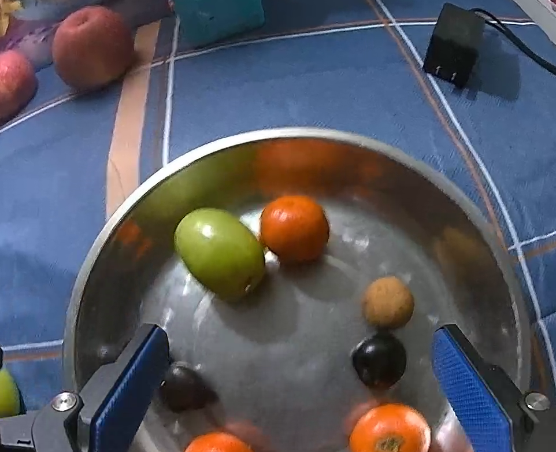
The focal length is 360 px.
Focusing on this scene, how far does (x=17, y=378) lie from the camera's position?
0.578 ft

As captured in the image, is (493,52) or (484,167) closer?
(484,167)

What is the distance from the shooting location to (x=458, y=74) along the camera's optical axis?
0.726ft

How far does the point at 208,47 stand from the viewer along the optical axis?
0.273 metres

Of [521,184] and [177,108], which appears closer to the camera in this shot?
[521,184]

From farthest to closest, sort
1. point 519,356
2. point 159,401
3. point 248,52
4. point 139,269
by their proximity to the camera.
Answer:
point 248,52 → point 139,269 → point 159,401 → point 519,356

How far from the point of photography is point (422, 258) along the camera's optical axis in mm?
179

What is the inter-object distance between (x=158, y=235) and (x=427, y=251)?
0.148m

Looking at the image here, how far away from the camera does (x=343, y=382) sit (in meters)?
0.163

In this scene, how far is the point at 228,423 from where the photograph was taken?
160mm

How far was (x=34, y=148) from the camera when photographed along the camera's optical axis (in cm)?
25.3

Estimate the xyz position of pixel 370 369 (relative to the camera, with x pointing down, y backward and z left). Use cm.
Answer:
(6.4, -14.6, -4.1)

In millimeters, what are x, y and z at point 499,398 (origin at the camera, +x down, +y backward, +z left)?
(43, -67, -54)

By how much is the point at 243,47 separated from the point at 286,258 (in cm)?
19.2

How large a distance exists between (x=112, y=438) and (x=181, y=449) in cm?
10.9

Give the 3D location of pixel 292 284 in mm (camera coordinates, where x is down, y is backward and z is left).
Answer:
(31, -186, -7)

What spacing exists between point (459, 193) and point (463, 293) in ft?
0.169

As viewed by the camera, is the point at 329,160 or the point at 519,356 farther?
the point at 329,160

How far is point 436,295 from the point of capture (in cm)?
17.2

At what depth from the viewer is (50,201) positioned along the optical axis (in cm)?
22.4

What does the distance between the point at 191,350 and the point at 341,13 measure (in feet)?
0.973

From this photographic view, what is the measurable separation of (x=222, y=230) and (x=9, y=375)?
18.1cm

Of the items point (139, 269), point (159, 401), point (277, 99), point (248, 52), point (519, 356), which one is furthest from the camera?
point (248, 52)
